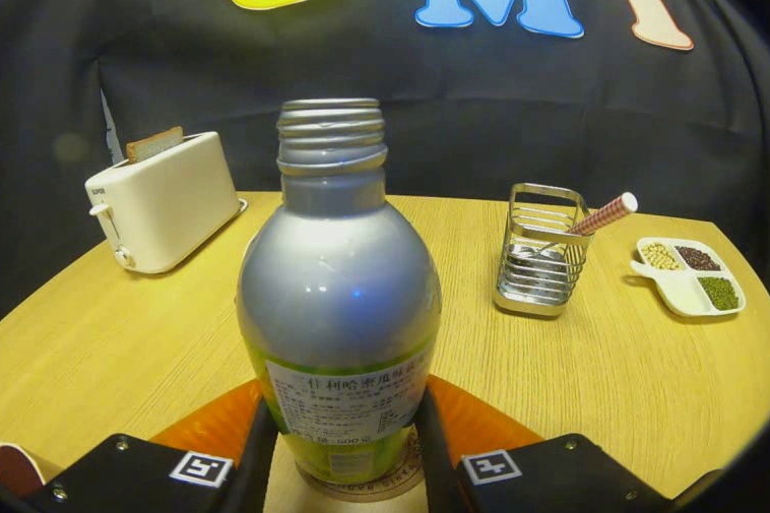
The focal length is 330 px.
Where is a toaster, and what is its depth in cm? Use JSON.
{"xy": [166, 199], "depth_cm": 37.8}
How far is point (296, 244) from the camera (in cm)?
7.7
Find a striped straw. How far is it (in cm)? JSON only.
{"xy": [604, 213], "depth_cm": 16.0}
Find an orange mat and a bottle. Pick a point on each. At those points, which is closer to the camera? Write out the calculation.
Orange mat: at (211, 423), depth ≈ 9.3 cm
Bottle: at (338, 296), depth ≈ 7.2 cm
Compare the depths: 7.2 < 9.3
Closer: bottle
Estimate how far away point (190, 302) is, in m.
0.323
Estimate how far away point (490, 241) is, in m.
0.349
